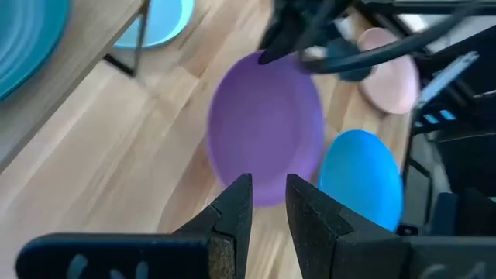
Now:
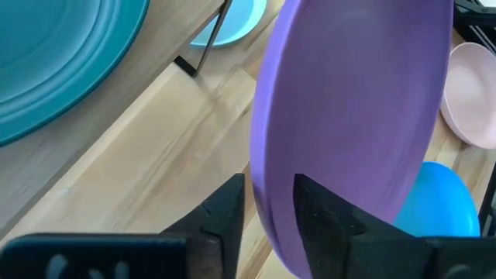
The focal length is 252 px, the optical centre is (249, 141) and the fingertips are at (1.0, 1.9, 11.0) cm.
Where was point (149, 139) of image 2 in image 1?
[96, 138]
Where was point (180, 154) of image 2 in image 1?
[129, 149]
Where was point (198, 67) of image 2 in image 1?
[135, 68]
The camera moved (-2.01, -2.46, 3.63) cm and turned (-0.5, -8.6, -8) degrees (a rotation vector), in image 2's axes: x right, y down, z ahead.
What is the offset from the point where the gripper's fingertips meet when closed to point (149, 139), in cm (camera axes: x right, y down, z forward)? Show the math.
In image 1: (96, 138)
Lens distortion: small
Without the rotation = (96, 138) rotated by (0.5, 8.6, 8) degrees = (145, 119)
Parallax in y = 119 - 139 = -20 px
Pixels from centre = 119 - 141 = -22 px
Depth = (focal length * move down - pixels from centre * move ahead) / parallax = (252 * (-2.46) - (-22) * 3.63) / (-20) = (-619.92 - (-79.86)) / (-20) = -540.06 / (-20) = 27.0 cm
Right of the camera = (x - centre x) * depth / focal length = (149 - 249) * 27.0 / 252 = -10.7 cm
Down from the camera = (y - centre y) * depth / focal length = (139 - 141) * 27.0 / 252 = -0.2 cm
From the fingertips = (right, down, depth) - fingertips = (-10.7, -0.2, 27.0) - (1.0, 1.9, 11.0) = (-11.7, -2.1, 16.0) cm
Would the fingertips close on that exact spot? no
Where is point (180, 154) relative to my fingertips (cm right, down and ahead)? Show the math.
In image 1: (129, 149)
Lens distortion: small
Without the rotation = (129, 149) rotated by (0.5, 8.6, 8) degrees = (173, 133)
Parallax in y = 133 - 154 = -21 px
Pixels from centre = 133 - 141 = -8 px
Depth = (focal length * move down - pixels from centre * move ahead) / parallax = (252 * (-2.46) - (-8) * 3.63) / (-21) = (-619.92 - (-29.04)) / (-21) = -590.88 / (-21) = 28.1 cm
Right of the camera = (x - centre x) * depth / focal length = (180 - 249) * 28.1 / 252 = -7.7 cm
Down from the camera = (y - centre y) * depth / focal length = (154 - 141) * 28.1 / 252 = 1.4 cm
From the fingertips = (right, down, depth) - fingertips = (-7.7, 1.4, 28.1) - (1.0, 1.9, 11.0) = (-8.7, -0.5, 17.1) cm
Would the fingertips close on that exact spot? no
